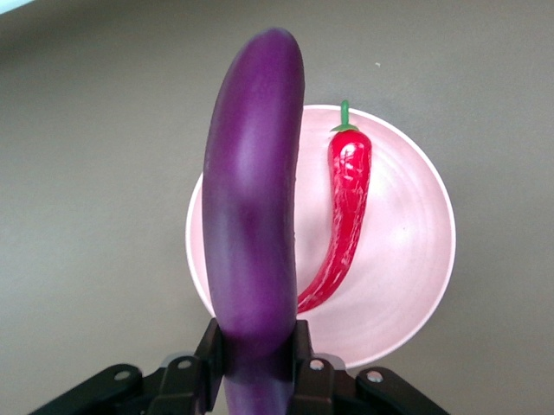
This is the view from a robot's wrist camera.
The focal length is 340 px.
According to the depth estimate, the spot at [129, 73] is 279 mm from the camera.
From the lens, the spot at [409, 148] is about 235 mm away.
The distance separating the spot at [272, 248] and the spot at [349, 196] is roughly 138 mm.
